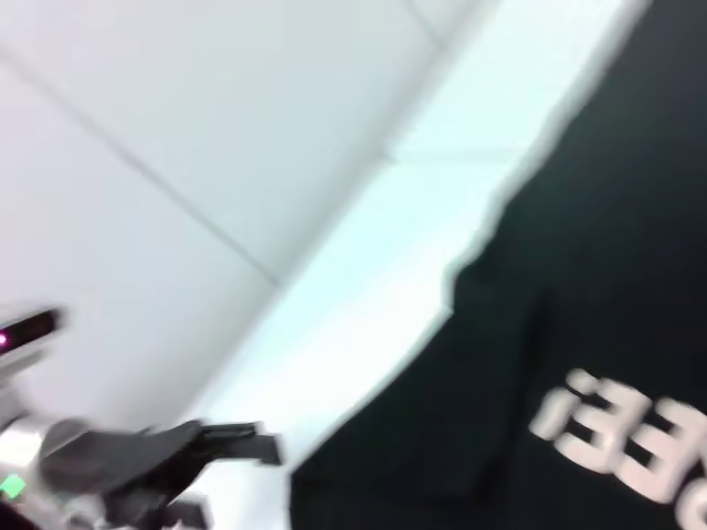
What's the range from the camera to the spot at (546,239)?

Around 0.552 m.

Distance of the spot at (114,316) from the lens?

Around 0.803 m.

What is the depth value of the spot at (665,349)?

Around 0.405 m.

